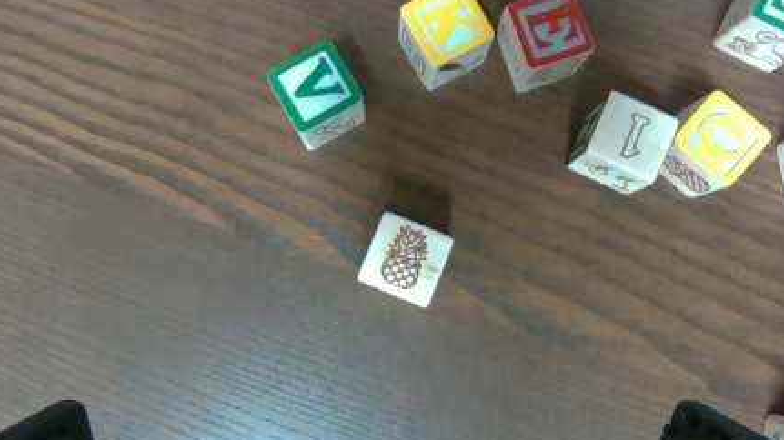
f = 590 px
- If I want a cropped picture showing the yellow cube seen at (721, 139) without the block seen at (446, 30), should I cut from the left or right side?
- Left.
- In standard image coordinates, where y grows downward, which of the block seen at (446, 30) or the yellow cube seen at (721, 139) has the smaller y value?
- The block.
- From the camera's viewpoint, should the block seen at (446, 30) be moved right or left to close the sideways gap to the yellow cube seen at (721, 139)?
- Right.
